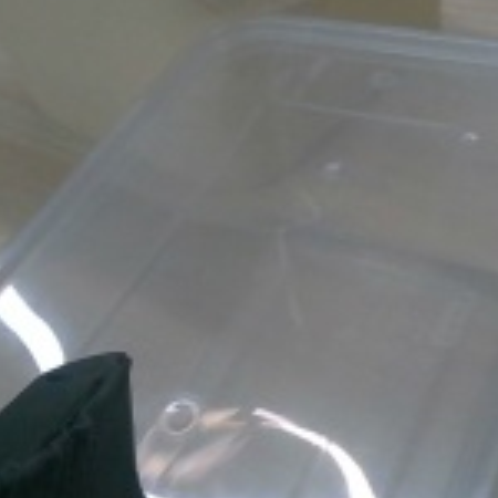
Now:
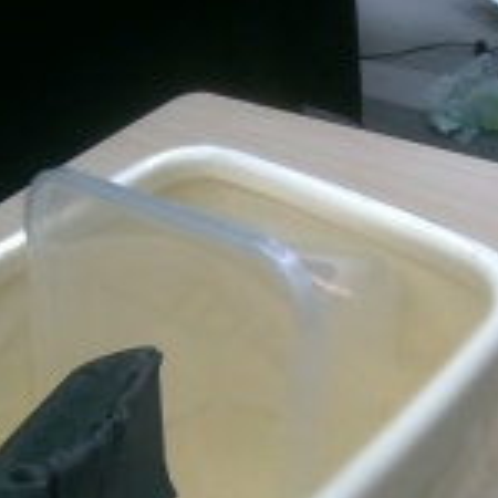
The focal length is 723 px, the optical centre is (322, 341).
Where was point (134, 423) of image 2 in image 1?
on the gripper
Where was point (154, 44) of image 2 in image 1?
out of view
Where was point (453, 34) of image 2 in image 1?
out of view
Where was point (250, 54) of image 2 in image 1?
out of view
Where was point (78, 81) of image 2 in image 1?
out of view
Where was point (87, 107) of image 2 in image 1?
out of view
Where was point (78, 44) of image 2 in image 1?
out of view
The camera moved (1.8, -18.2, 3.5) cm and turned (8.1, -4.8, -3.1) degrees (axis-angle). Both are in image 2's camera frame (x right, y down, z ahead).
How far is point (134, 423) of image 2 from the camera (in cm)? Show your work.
In image 1: it moves with the camera, so can't triangulate
Depth by eye ≈ 8.6 cm
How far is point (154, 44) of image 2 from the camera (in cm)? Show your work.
In image 1: out of view, so can't triangulate
Depth by eye ≈ 124.4 cm
